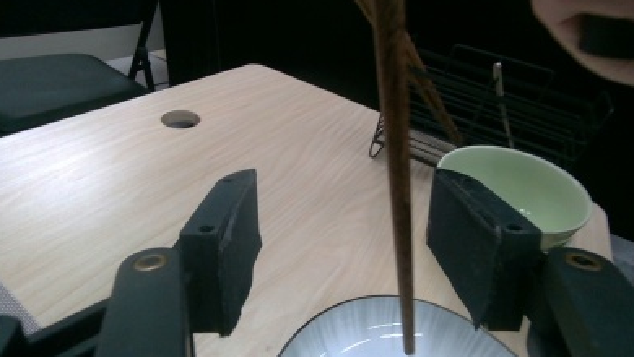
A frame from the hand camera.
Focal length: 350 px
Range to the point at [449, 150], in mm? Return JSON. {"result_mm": 493}
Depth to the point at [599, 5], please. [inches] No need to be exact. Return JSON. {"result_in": 4}
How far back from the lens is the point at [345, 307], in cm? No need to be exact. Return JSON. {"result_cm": 23}
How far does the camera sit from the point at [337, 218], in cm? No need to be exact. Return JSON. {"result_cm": 36}
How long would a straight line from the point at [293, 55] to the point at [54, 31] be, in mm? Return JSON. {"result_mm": 764}
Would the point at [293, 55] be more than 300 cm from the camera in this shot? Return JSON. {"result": false}
